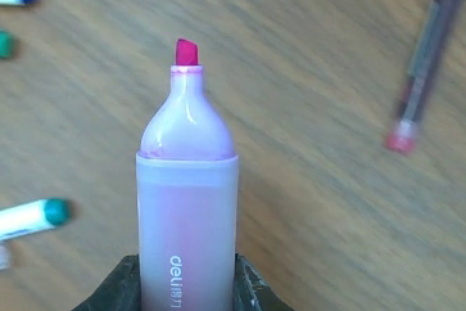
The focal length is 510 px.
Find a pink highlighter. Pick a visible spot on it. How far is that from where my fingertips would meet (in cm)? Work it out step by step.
Where the fingertips would meet: pixel (187, 268), depth ≈ 14.9 cm
Pink highlighter: pixel (186, 157), depth ≈ 11.3 cm
Ahead = object depth - fingertip depth = 11.3 - 14.9 = -3.6 cm
Right of the fingertips ≈ 0.0 cm
Down from the fingertips ≈ -2.9 cm
Distance = √(ahead² + right² + down²) = √((-3.6)² + 0.0² + (-2.9)²) = 4.6 cm
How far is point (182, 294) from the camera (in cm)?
12.3
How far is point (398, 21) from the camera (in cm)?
20.3
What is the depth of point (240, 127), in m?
0.215
